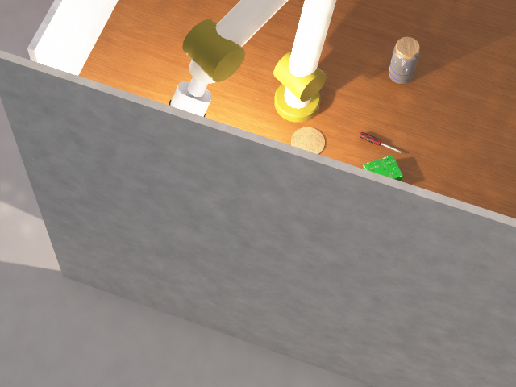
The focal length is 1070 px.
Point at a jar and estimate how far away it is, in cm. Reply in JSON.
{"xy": [404, 60], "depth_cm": 306.6}
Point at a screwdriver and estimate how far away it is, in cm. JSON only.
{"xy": [375, 141], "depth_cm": 306.7}
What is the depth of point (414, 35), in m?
3.262
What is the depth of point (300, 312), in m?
3.249
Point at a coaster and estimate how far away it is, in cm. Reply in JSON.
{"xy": [308, 139], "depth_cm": 307.8}
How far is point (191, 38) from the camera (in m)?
2.491
